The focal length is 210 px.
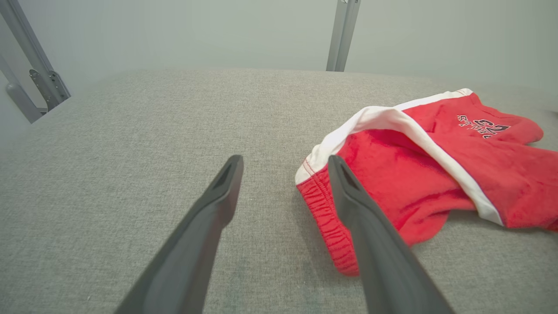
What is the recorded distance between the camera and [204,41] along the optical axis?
68.1 cm

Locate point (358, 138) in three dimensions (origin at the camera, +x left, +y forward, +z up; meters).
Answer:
(-0.072, 0.194, 0.009)

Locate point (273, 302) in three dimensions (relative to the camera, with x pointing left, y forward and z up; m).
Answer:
(0.004, 0.138, -0.102)

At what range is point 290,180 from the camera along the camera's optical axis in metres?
0.20

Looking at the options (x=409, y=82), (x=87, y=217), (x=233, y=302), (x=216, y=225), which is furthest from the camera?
(x=409, y=82)

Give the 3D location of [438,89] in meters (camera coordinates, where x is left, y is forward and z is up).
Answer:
(-0.289, 0.382, 0.108)

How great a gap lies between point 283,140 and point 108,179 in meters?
0.18

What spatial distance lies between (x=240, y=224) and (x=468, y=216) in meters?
0.20

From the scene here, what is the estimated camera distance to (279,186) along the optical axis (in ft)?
0.65

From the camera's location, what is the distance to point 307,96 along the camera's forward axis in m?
0.33

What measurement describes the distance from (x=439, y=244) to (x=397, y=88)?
0.29 metres

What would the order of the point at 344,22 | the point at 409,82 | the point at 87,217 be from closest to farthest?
the point at 87,217 → the point at 409,82 → the point at 344,22

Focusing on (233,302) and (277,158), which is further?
(277,158)

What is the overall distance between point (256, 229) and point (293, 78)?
0.967 ft

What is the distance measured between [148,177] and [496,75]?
1144 mm

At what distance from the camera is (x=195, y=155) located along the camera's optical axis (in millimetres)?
221

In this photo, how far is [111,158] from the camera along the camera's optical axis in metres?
0.22

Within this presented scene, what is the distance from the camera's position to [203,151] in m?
0.23

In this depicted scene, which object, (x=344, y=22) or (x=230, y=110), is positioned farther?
(x=344, y=22)

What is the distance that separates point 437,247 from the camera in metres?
0.17

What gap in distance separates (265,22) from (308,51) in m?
0.16

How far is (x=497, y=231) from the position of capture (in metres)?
0.17

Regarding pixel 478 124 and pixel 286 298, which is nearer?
pixel 286 298
